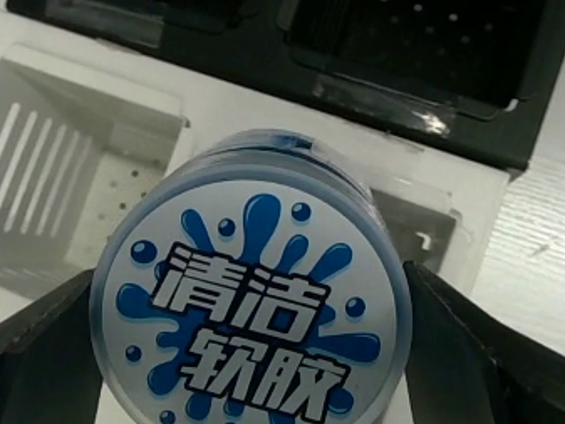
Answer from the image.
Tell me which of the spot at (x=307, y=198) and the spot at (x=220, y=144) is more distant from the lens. The spot at (x=220, y=144) is more distant.
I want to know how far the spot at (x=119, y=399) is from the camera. That's 5.2 in.
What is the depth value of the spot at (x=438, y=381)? 4.4 in.
